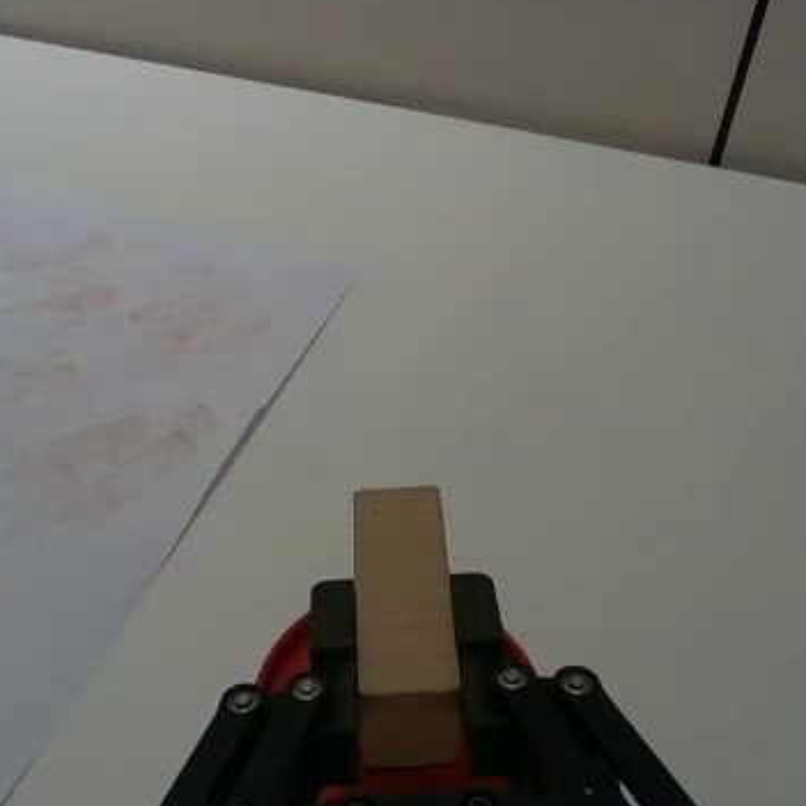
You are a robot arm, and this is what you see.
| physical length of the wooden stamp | 5.3 centimetres |
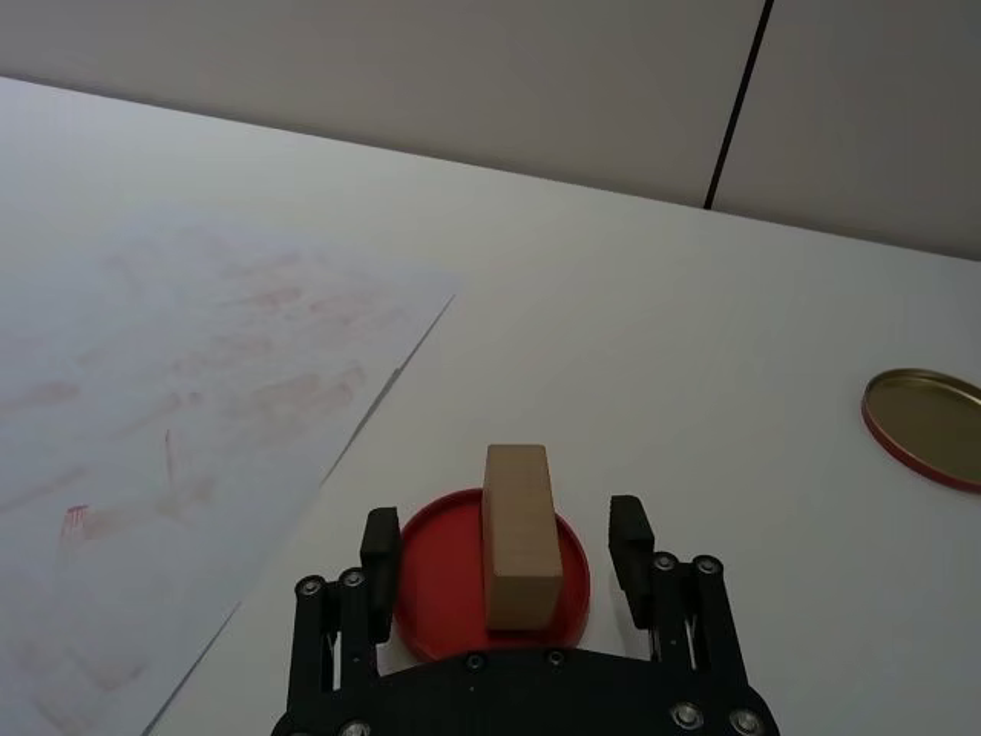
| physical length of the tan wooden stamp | 5.5 centimetres |
